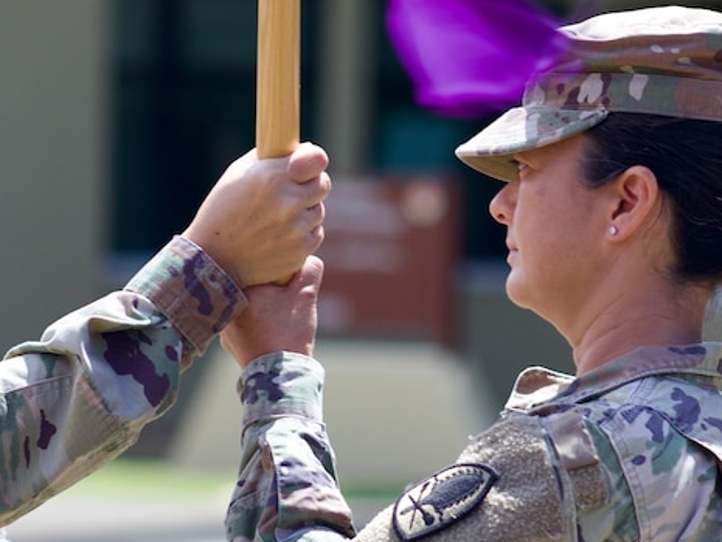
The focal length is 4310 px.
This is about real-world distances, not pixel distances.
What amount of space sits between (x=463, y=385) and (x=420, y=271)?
0.97 metres

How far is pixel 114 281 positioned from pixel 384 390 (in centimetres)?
634

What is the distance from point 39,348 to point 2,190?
1263 inches

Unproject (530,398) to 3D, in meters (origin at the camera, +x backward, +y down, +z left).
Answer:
(-5.20, 0.15, -0.20)

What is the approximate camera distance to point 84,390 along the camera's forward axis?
5.29 meters

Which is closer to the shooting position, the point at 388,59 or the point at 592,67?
the point at 592,67

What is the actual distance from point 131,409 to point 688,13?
85 centimetres

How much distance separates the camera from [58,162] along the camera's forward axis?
3780cm

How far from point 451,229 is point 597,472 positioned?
27.4 m

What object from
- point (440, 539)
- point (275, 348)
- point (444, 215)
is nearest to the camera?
point (440, 539)

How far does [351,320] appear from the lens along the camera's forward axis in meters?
33.4

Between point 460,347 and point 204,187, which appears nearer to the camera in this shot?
point 460,347

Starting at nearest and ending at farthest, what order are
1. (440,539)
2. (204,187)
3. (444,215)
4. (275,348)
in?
(440,539) → (275,348) → (444,215) → (204,187)

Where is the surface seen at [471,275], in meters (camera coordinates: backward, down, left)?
(-41.03, 0.04, -1.05)

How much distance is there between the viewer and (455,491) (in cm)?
474

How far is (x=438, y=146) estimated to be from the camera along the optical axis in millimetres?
42206

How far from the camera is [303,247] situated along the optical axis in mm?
5779

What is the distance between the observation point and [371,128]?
134 feet

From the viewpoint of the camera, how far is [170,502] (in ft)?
93.3

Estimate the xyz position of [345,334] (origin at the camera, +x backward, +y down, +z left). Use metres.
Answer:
(-33.50, 0.50, 0.12)

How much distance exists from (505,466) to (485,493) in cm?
5

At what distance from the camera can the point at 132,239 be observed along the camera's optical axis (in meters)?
39.4

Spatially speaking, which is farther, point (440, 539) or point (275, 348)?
point (275, 348)
